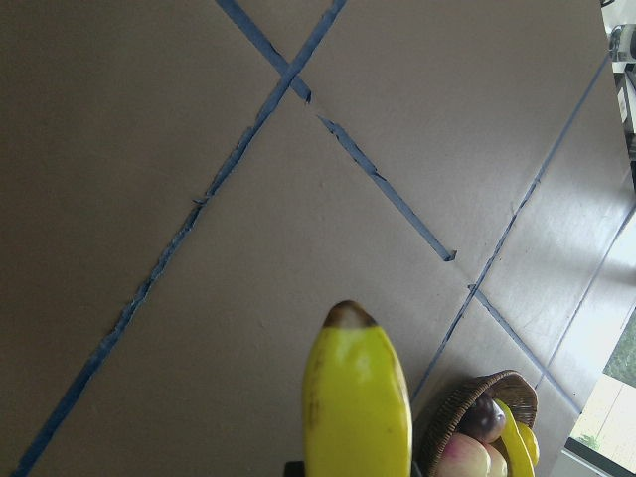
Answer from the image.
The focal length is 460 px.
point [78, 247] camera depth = 0.271 meters
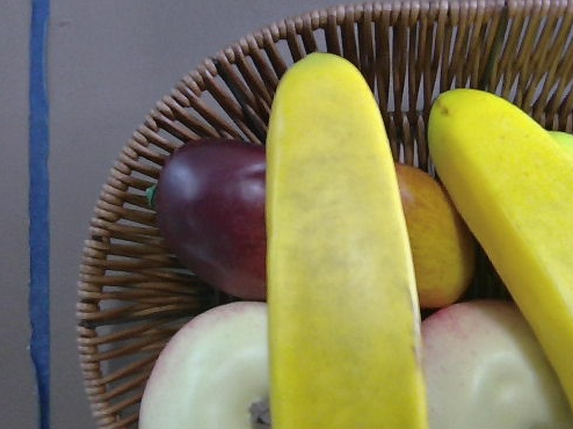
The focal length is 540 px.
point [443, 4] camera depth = 0.194 meters
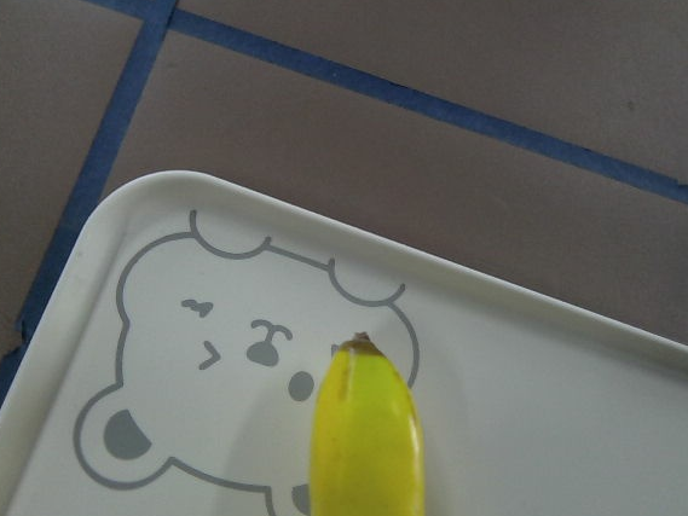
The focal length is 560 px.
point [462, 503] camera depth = 0.205 meters
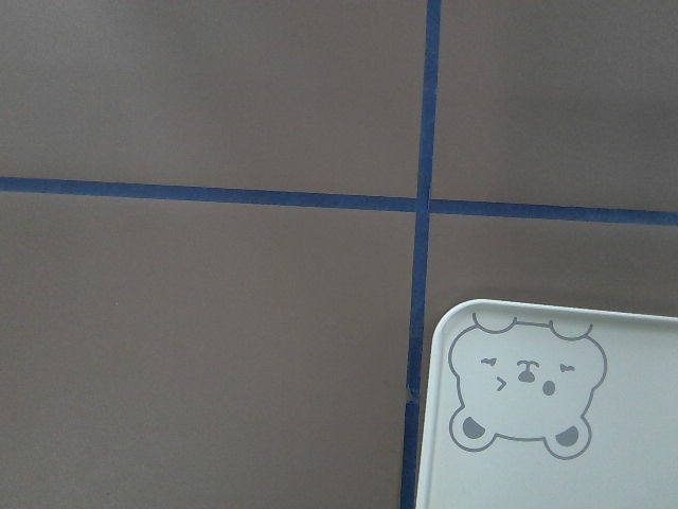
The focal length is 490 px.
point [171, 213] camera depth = 0.349 meters
